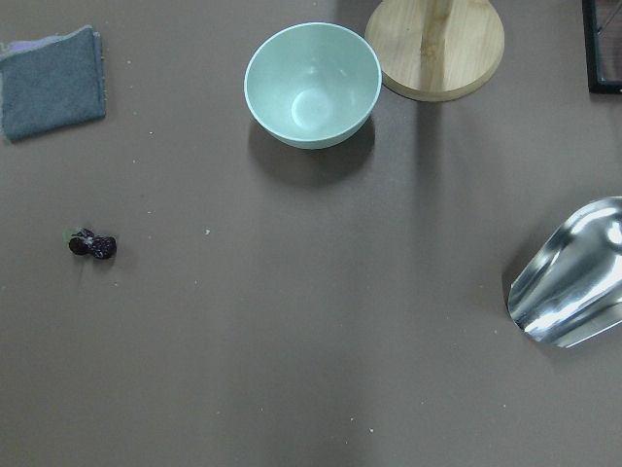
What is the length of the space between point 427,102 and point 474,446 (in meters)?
0.34

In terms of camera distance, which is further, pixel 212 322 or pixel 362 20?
pixel 362 20

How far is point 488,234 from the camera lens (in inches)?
17.16

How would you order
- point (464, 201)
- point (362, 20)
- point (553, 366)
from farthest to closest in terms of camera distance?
point (362, 20)
point (464, 201)
point (553, 366)

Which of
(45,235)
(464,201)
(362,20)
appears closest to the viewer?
(464,201)

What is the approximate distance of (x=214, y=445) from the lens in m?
0.41

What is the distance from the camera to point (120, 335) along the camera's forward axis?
1.459 ft

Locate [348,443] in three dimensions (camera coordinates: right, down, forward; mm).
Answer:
(32, 187, 398)

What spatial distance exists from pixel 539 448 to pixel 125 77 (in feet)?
1.88

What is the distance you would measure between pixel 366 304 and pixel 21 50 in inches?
20.01

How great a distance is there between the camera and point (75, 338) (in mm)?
449

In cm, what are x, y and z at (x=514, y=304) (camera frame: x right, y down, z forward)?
(18.1, 6.4, 40.1)

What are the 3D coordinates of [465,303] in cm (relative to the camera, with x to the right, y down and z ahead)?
(14.3, 6.6, 42.1)

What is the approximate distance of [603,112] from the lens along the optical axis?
45.9cm

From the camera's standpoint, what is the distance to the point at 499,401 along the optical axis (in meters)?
0.40

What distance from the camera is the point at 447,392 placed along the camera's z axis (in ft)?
1.32

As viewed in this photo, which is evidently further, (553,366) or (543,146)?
(543,146)

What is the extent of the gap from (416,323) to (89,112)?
424 mm

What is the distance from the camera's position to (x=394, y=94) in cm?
48.8

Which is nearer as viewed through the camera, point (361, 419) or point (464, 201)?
point (361, 419)

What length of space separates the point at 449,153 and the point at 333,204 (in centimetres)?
13.1

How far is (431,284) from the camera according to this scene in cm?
42.9

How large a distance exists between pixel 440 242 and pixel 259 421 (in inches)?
9.41
